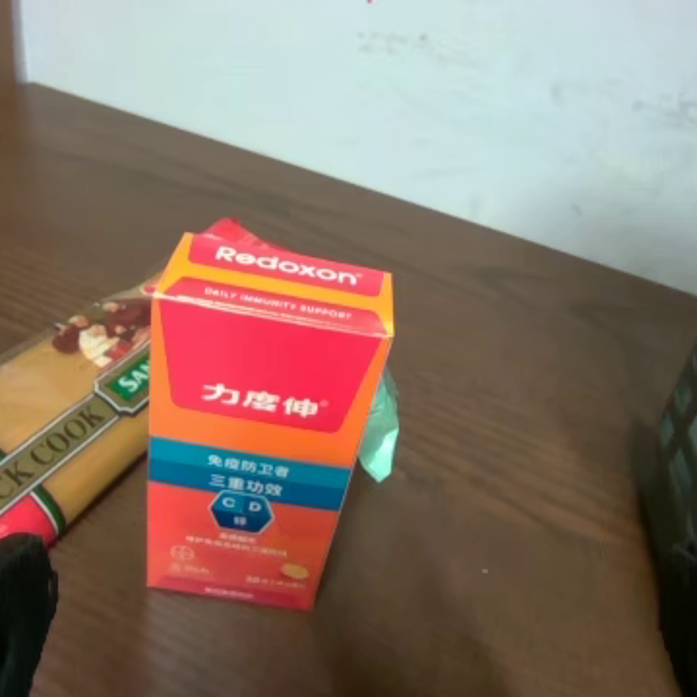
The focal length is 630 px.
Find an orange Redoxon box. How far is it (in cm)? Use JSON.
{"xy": [272, 316], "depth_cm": 17.5}
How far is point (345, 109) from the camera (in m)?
0.598
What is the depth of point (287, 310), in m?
0.177
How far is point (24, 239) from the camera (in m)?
0.438
